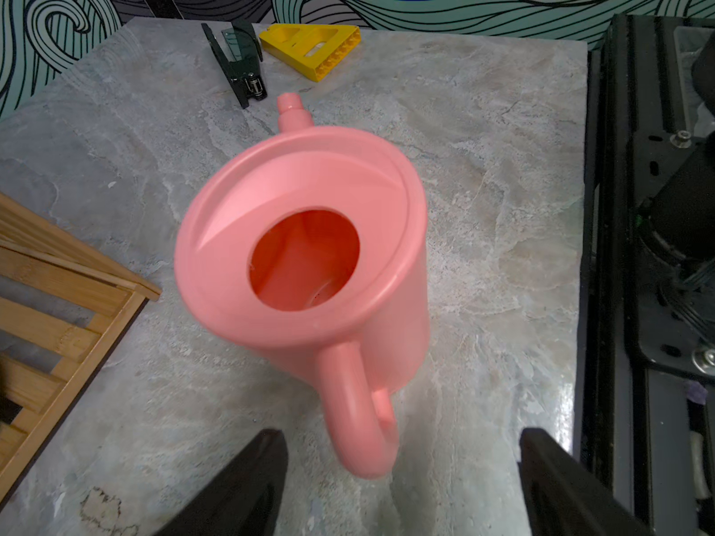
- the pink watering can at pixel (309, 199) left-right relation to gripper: Left.
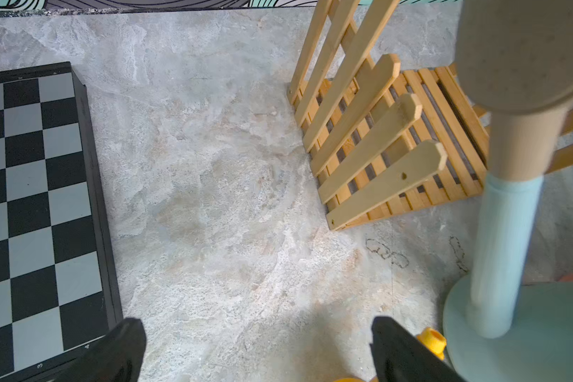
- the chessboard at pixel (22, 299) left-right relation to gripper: Left.
